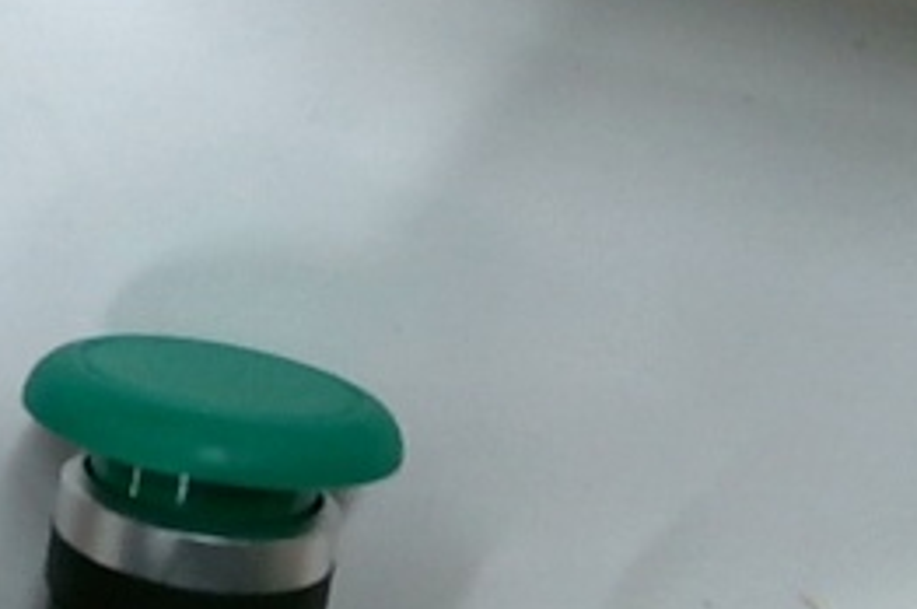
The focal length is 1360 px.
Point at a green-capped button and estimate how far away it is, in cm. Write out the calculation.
Location: (215, 428)
Endpoints: (27, 393), (386, 472)
Apparent size = sqrt((386 - 27)**2 + (472 - 393)**2) = 368 px
True size ~ 3.5 cm
Depth = focal length * true size / apparent size = 1360 * 3.5 / 368 = 12.9 cm
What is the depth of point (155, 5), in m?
0.148
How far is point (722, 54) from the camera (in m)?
0.153
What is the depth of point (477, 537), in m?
0.158
